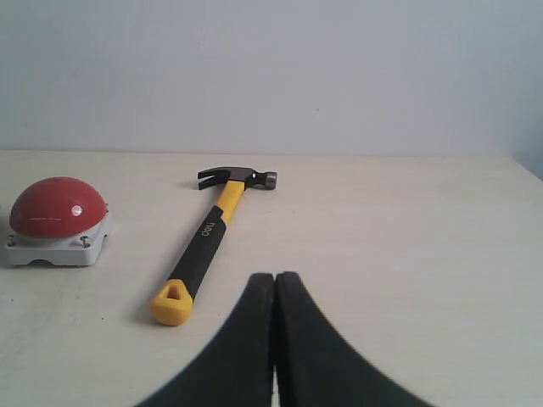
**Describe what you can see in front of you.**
A hammer with a black and yellow handle lies on a pale tabletop, with a red dome-shaped button on a white base to its left. A plain light-coloured wall is behind the table, and a dark pointed shape, probably part of your gripper, comes up from the bottom edge. The right side of the table is empty.

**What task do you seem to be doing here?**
It isn't certain from one view, but the task may be to pick up the hammer and press the red button with it.

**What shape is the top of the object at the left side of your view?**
It is a rounded dome.

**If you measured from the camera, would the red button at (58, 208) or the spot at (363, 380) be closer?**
spot at (363, 380)

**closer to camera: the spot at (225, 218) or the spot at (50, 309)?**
spot at (50, 309)

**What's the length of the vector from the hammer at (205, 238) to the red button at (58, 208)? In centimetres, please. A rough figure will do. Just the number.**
14

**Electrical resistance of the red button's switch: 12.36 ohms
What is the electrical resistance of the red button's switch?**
The resistance of the red button's switch is 12.36 ohms.

